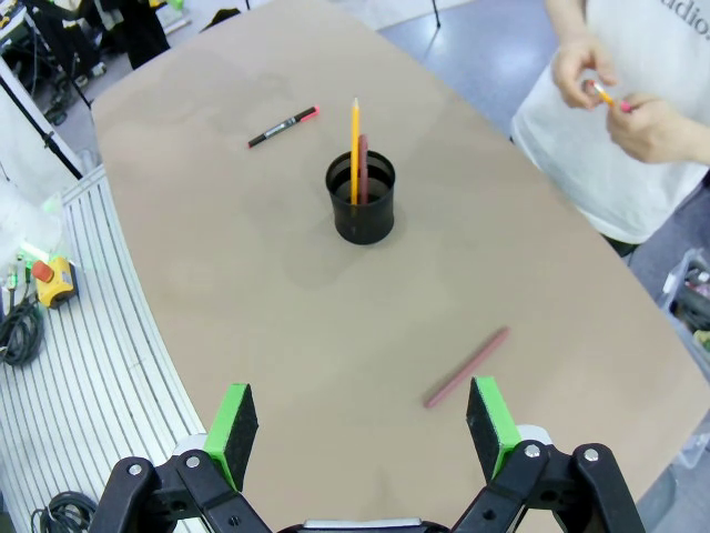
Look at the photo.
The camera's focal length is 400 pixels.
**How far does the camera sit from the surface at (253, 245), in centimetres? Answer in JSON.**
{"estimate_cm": 54.9}

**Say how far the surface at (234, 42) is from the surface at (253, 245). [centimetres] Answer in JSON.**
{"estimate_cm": 52.7}

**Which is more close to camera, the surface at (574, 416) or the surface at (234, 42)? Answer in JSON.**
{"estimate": "surface at (574, 416)"}

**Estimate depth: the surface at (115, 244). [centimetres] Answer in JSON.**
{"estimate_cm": 72.8}

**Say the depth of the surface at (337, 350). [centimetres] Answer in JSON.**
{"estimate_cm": 48.4}

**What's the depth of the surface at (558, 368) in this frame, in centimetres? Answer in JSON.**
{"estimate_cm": 45.2}

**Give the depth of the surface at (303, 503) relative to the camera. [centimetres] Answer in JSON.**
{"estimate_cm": 41.5}

